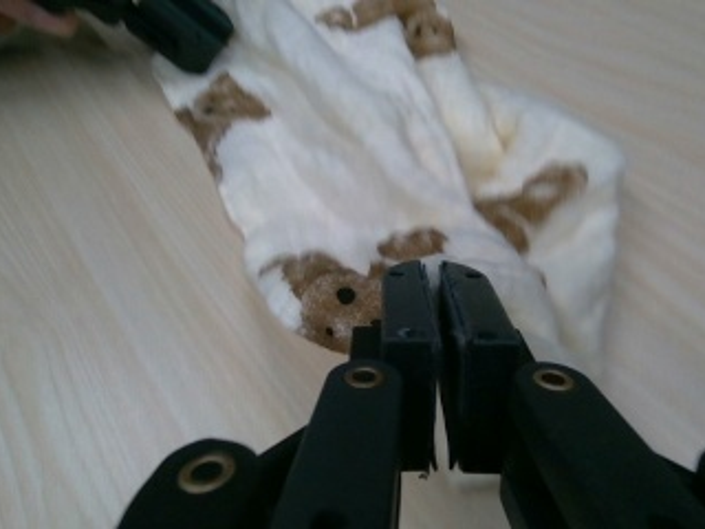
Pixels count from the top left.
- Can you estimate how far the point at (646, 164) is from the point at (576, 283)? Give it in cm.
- About 8.7 cm apart.
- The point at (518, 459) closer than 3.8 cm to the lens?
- no
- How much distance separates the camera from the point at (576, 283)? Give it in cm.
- Roughly 13.8 cm.
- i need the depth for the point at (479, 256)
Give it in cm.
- The camera is 14.8 cm from the point at (479, 256).
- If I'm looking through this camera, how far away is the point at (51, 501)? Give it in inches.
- It's 5.9 in away.
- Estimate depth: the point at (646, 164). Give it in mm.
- About 188 mm from the camera.
